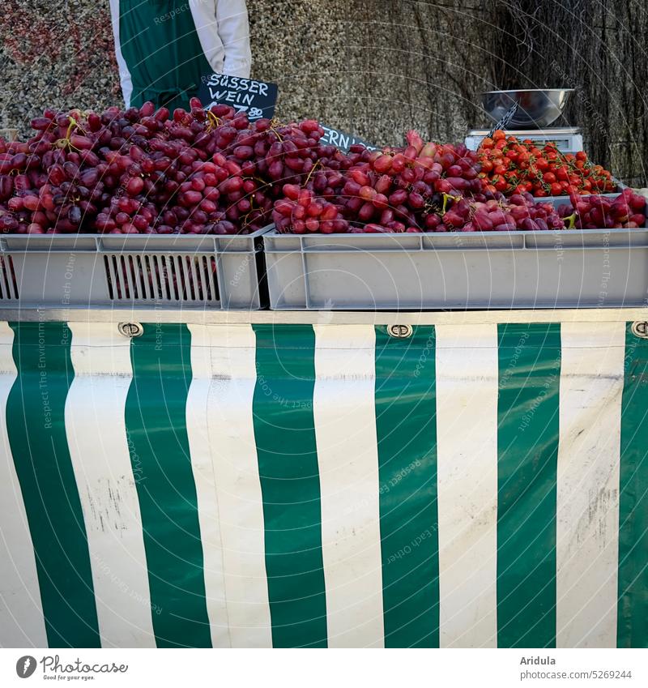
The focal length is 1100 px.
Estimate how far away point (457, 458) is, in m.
1.707
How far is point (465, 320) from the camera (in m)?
1.656
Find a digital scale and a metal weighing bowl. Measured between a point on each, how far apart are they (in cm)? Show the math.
Digital scale: pixel (537, 136), depth ≈ 293.5 cm
Metal weighing bowl: pixel (528, 106), depth ≈ 297.3 cm
Difference in the image plane ≈ 8.9 cm
Depth difference = 297.3 − 293.5 = 3.8 cm
Straight-line distance = √(difference in the image plane² + depth difference²) = √(8.9² + 3.8²) = 9.7 cm
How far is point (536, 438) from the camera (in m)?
1.687
